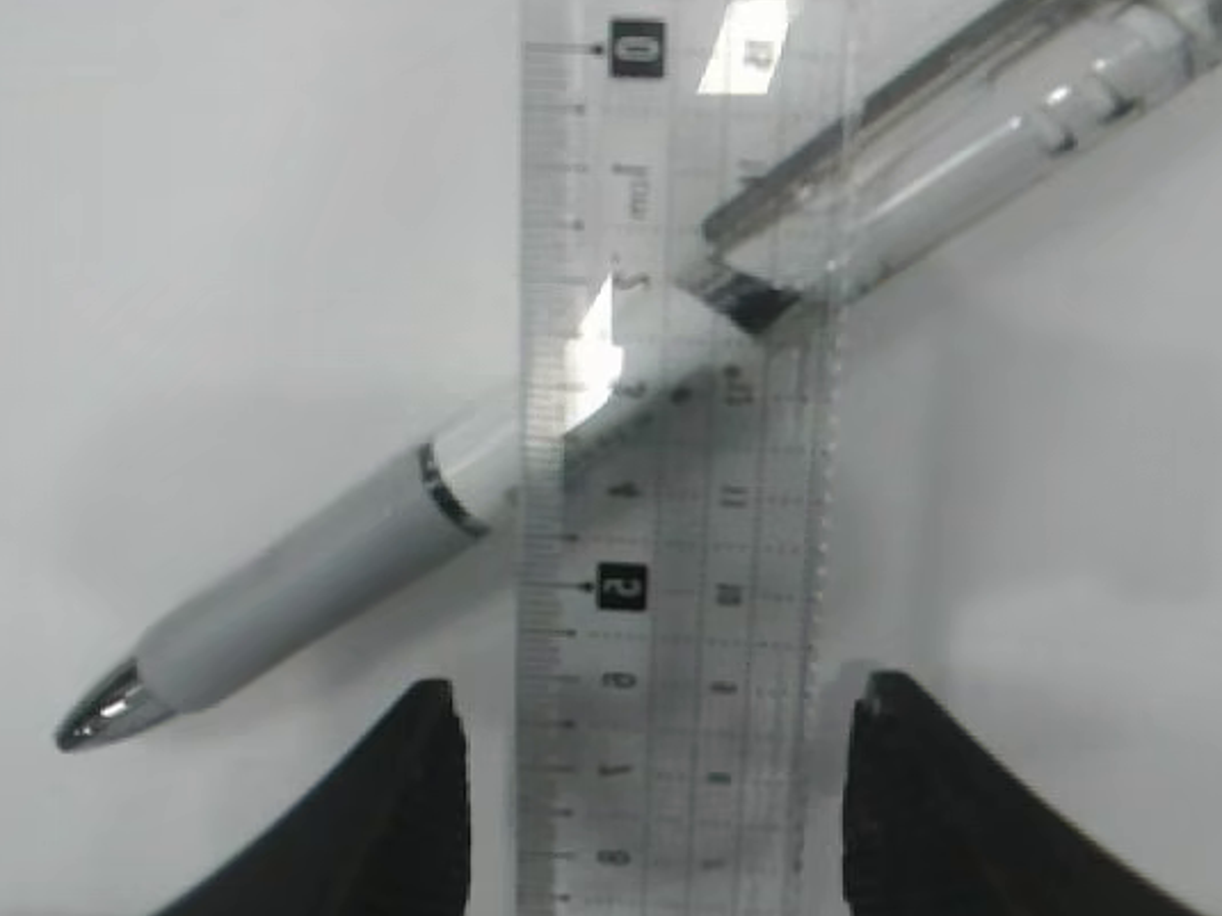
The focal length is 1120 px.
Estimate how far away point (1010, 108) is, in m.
0.101
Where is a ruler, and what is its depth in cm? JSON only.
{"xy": [674, 366], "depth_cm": 10.5}
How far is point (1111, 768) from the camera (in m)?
0.126
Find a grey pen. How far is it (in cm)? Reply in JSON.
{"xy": [1081, 49], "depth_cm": 10.0}
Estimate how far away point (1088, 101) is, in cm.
10.1
